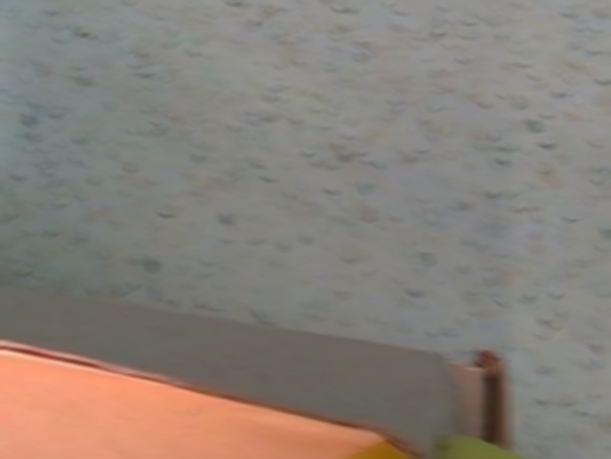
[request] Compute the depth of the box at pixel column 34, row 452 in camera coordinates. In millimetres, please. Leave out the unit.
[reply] 108
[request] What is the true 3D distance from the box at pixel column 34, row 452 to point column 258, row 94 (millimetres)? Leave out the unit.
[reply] 163
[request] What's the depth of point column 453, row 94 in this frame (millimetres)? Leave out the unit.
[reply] 234
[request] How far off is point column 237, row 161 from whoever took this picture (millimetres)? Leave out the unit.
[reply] 247
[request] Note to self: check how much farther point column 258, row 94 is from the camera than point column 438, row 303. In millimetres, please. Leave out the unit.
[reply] 36
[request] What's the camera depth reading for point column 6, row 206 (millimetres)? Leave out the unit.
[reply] 265
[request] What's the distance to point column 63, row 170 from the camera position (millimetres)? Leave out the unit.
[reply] 263
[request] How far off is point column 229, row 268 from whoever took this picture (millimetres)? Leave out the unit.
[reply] 237
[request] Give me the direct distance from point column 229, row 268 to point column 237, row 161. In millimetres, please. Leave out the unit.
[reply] 35
